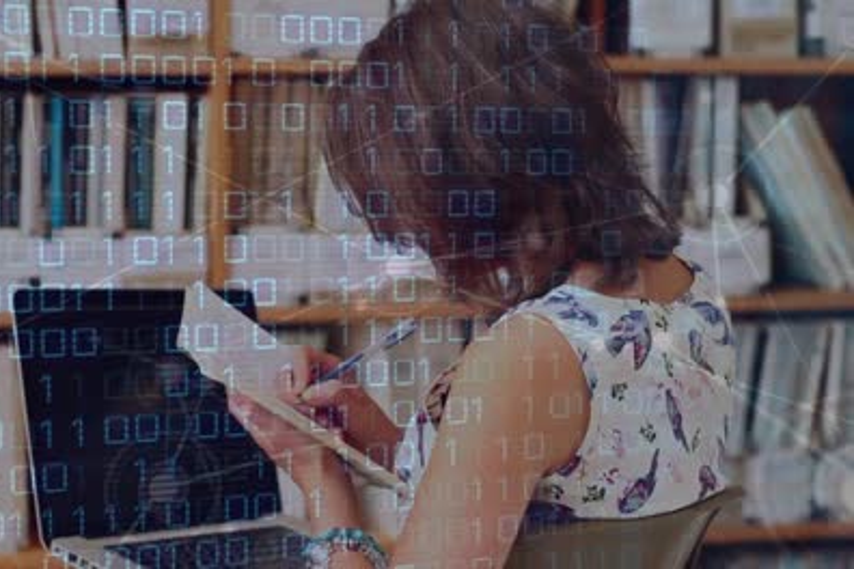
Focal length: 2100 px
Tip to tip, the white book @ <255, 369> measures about twenty-three centimetres.
